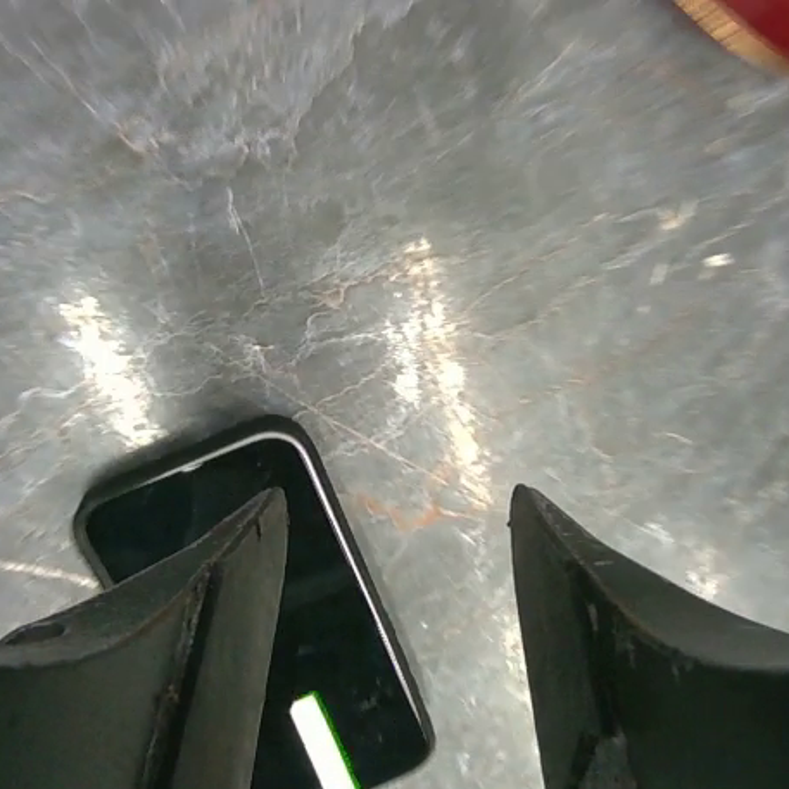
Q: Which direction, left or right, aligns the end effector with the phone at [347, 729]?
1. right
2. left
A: 2
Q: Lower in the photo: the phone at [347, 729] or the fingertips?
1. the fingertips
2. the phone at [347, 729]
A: 2
